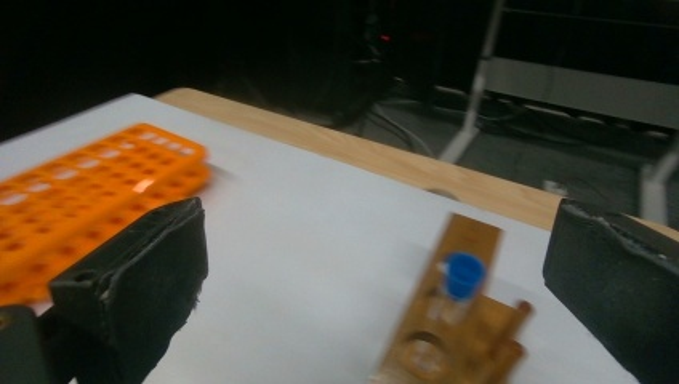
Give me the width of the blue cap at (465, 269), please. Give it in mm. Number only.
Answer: 16
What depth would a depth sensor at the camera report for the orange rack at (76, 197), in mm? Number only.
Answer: 312
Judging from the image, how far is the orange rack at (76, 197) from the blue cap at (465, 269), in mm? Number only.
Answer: 335
